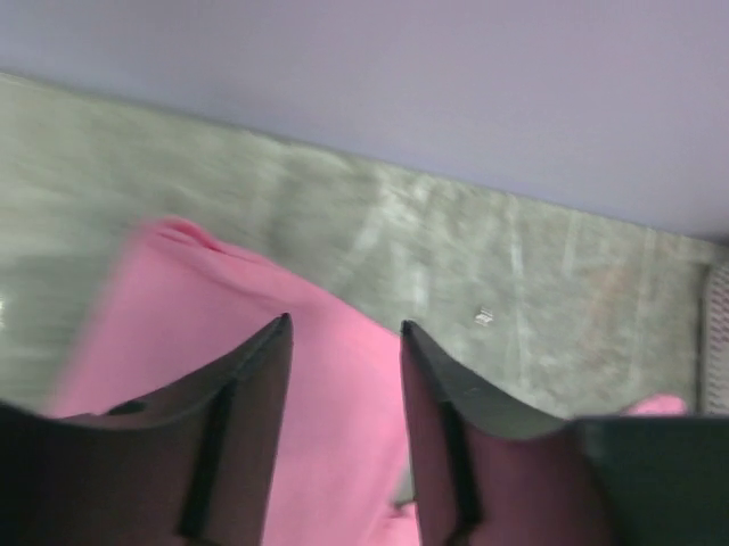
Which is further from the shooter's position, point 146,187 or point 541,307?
point 541,307

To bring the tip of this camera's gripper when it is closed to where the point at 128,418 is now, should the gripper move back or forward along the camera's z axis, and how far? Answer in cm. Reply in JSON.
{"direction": "back", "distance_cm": 8.4}

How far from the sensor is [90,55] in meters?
0.167

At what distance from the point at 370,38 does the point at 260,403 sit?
12.6 centimetres

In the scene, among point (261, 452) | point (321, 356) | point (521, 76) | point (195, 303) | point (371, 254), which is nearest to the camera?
point (261, 452)

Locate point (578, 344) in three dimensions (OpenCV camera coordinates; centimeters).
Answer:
(18.5, 5.9, 38.1)

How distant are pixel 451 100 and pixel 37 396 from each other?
205 millimetres

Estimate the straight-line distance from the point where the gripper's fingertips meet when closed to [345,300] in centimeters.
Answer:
9.5

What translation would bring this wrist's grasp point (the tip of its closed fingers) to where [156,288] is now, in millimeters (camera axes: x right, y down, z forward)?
(-82, -12, 39)

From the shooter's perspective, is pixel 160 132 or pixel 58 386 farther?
pixel 160 132

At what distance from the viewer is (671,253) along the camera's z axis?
50.1 centimetres

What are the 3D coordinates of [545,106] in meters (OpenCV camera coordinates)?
(0.083, -0.078, 0.202)

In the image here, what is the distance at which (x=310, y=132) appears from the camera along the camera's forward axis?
0.231 metres

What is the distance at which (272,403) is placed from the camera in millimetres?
108

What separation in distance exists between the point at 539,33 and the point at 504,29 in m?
0.013

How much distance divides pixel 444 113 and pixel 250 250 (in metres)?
0.114

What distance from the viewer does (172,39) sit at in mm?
155

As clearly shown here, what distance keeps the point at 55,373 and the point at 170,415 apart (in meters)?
0.132

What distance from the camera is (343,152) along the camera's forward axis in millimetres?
245

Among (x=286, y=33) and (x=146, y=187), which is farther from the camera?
(x=146, y=187)

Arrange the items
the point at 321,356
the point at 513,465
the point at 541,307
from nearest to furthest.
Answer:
1. the point at 513,465
2. the point at 321,356
3. the point at 541,307

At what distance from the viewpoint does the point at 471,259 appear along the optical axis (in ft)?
0.995

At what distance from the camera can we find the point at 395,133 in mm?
238

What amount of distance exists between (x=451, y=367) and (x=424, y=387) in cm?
1.2

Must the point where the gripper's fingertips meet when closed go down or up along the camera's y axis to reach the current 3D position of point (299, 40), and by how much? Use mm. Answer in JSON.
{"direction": "up", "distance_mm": 100}

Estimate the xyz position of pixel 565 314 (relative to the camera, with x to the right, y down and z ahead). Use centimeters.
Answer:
(17.0, 3.2, 37.1)

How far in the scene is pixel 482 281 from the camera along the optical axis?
0.310m
